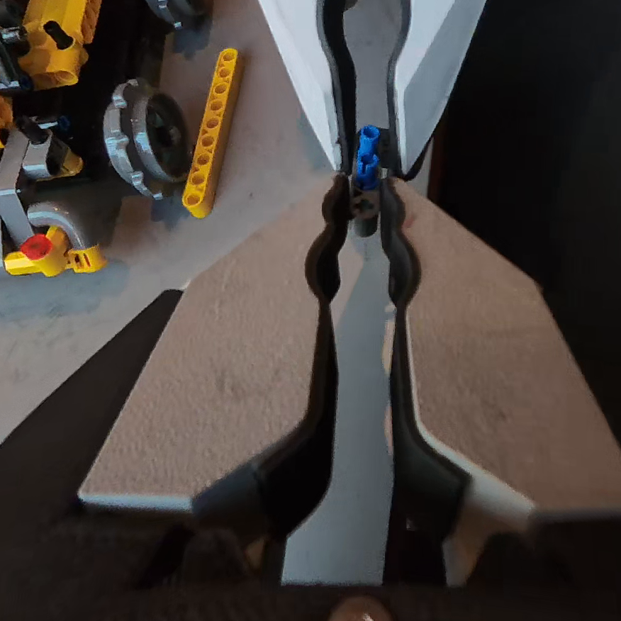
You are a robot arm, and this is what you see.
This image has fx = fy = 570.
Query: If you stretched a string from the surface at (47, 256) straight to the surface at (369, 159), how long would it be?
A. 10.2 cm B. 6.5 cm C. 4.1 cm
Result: A.
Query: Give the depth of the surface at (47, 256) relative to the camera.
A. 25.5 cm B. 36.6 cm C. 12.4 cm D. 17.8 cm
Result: D.
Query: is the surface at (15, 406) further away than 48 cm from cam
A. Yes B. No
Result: B.
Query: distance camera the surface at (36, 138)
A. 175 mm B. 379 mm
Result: A.
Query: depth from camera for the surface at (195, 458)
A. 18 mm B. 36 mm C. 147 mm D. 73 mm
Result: D.
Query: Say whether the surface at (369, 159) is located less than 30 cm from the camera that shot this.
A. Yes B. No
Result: A.
